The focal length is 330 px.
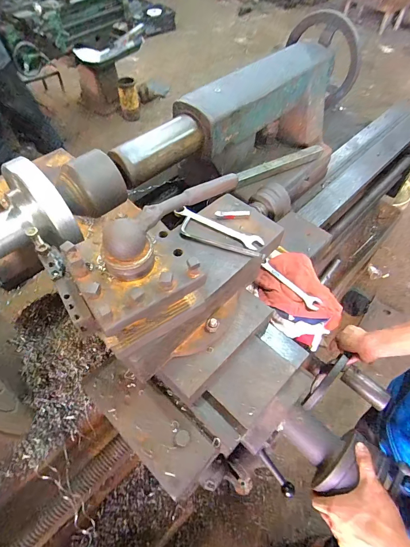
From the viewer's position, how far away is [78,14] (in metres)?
2.093

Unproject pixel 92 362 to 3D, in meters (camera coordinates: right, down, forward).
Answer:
(-0.223, 0.176, 0.653)

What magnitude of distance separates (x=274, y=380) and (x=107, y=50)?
8.459ft

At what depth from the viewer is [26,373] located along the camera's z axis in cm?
66.4

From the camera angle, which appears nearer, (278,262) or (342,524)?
(342,524)

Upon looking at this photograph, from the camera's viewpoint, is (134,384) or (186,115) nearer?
(134,384)

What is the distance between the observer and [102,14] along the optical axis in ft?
7.420

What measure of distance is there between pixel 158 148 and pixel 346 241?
100.7 centimetres

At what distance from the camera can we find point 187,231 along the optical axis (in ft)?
1.812

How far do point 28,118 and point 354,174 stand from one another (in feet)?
6.371

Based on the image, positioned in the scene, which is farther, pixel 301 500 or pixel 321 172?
pixel 301 500

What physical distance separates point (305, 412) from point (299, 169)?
57.5 centimetres

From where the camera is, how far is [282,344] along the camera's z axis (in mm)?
592

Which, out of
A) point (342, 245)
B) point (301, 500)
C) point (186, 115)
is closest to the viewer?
point (186, 115)

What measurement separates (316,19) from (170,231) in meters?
0.702

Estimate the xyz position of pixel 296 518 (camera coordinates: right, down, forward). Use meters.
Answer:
(0.316, 0.849, 1.140)

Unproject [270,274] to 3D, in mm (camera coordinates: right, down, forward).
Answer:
(134, 2, 675)

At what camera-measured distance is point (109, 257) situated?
0.379 meters

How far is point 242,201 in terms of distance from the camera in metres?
0.611

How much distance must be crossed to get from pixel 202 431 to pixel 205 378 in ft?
0.288

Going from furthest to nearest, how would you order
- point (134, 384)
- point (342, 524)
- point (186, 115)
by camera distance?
point (186, 115), point (134, 384), point (342, 524)

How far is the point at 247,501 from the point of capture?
1.156m

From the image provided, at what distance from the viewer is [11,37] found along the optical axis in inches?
68.15
